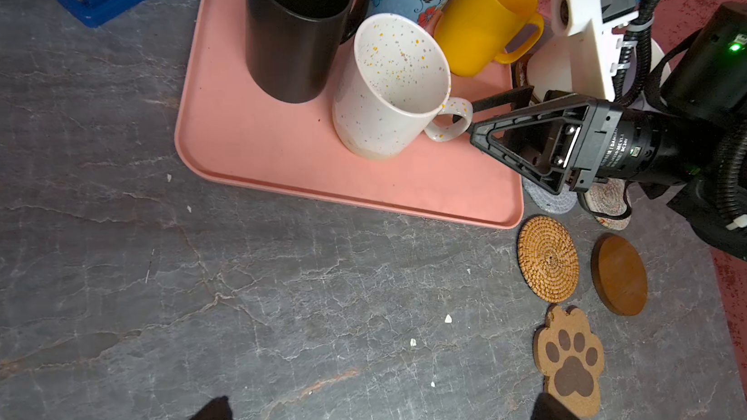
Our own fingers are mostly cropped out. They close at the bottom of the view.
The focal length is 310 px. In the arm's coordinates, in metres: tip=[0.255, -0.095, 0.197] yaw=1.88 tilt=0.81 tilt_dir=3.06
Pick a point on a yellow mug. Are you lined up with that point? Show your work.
Yellow mug: pixel (491, 8)
Going straight down, the gripper lands at: (294, 359)
Error right in the image: about 0.162 m
Error up in the image: about 0.320 m
Image right, in the arm's axes = (cos(yaw), sin(yaw)) = (cos(1.88), sin(1.88)) = (-0.304, 0.953)
Image up, in the arm's axes = (-sin(yaw), cos(yaw)) = (-0.953, -0.304)
Move = error right * image right + error up * image up = 0.162 * (-0.304, 0.953) + 0.320 * (-0.953, -0.304) = (-0.354, 0.057) m
Goal = tip + move = (0.255, -0.095) + (-0.354, 0.057) = (-0.099, -0.038) m
Distance to move = sqrt((-0.354)^2 + 0.057^2) = 0.359 m
Lined up (within 0.02 m)? 0.359 >= 0.02, so no
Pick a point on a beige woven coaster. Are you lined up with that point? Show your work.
Beige woven coaster: pixel (546, 248)
Going straight down, the gripper lands at: (294, 359)
Error right in the image: about 0.314 m
Error up in the image: about 0.117 m
Image right, in the arm's axes = (cos(yaw), sin(yaw)) = (cos(1.88), sin(1.88)) = (-0.304, 0.953)
Image up, in the arm's axes = (-sin(yaw), cos(yaw)) = (-0.953, -0.304)
Move = error right * image right + error up * image up = 0.314 * (-0.304, 0.953) + 0.117 * (-0.953, -0.304) = (-0.207, 0.264) m
Goal = tip + move = (0.255, -0.095) + (-0.207, 0.264) = (0.048, 0.169) m
Distance to move = sqrt((-0.207)^2 + 0.264^2) = 0.335 m
Lined up (within 0.02 m)? 0.335 >= 0.02, so no
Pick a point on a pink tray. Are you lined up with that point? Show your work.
Pink tray: pixel (250, 141)
Going straight down, the gripper lands at: (294, 359)
Error right in the image: about -0.054 m
Error up in the image: about 0.181 m
Image right, in the arm's axes = (cos(yaw), sin(yaw)) = (cos(1.88), sin(1.88)) = (-0.304, 0.953)
Image up, in the arm's axes = (-sin(yaw), cos(yaw)) = (-0.953, -0.304)
Move = error right * image right + error up * image up = -0.054 * (-0.304, 0.953) + 0.181 * (-0.953, -0.304) = (-0.156, -0.106) m
Goal = tip + move = (0.255, -0.095) + (-0.156, -0.106) = (0.099, -0.201) m
Distance to move = sqrt((-0.156)^2 + (-0.106)^2) = 0.189 m
Lined up (within 0.02 m)? 0.189 >= 0.02, so no
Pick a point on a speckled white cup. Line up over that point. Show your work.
Speckled white cup: pixel (395, 84)
Going straight down, the gripper lands at: (294, 359)
Error right in the image: about 0.073 m
Error up in the image: about 0.242 m
Image right, in the arm's axes = (cos(yaw), sin(yaw)) = (cos(1.88), sin(1.88)) = (-0.304, 0.953)
Image up, in the arm's axes = (-sin(yaw), cos(yaw)) = (-0.953, -0.304)
Move = error right * image right + error up * image up = 0.073 * (-0.304, 0.953) + 0.242 * (-0.953, -0.304) = (-0.253, -0.004) m
Goal = tip + move = (0.255, -0.095) + (-0.253, -0.004) = (0.002, -0.099) m
Distance to move = sqrt((-0.253)^2 + (-0.004)^2) = 0.253 m
Already lined up (within 0.02 m)? 0.253 >= 0.02, so no
